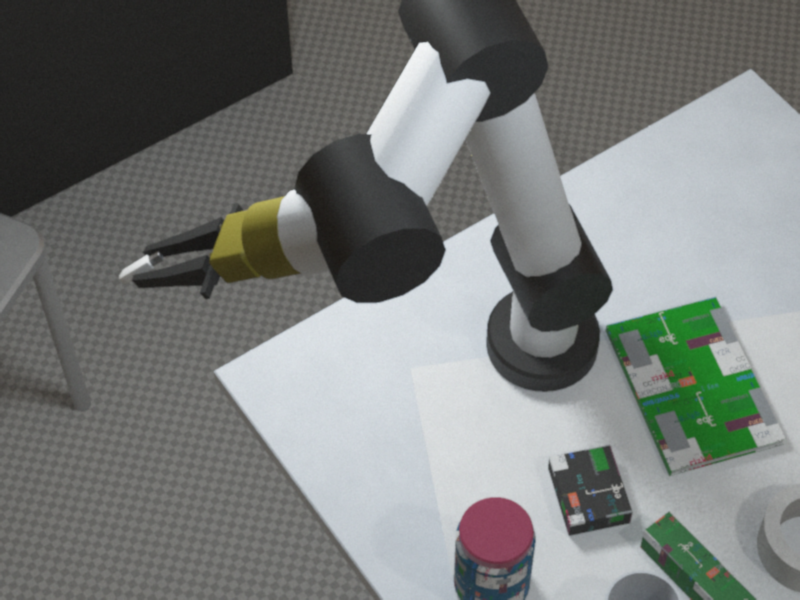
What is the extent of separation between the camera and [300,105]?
323.4 cm

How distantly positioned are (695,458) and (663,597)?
20.0 cm

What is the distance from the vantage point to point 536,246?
5.831 ft

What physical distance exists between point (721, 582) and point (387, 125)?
2.139ft

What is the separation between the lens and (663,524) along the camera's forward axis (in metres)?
1.84

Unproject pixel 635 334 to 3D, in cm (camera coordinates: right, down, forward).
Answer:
(27.5, 4.0, 201.5)

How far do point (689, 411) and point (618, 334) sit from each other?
12.8cm

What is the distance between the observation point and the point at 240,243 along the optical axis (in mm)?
1535

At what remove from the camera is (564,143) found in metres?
3.18

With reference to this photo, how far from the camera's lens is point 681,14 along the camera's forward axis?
3.36 m

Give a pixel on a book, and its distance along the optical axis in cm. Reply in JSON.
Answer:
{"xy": [694, 386], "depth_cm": 197.4}

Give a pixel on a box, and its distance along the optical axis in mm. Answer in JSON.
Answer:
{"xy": [589, 490], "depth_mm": 1883}

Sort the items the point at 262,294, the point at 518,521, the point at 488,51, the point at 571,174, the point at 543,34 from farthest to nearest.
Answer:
1. the point at 543,34
2. the point at 262,294
3. the point at 571,174
4. the point at 518,521
5. the point at 488,51

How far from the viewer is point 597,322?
2000mm

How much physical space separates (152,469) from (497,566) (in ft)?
3.88

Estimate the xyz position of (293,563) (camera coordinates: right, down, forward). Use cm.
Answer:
(-16.7, 41.4, 270.6)

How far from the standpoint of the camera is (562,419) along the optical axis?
1966 mm

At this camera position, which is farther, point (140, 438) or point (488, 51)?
point (140, 438)

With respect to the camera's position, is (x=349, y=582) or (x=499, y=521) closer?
(x=499, y=521)
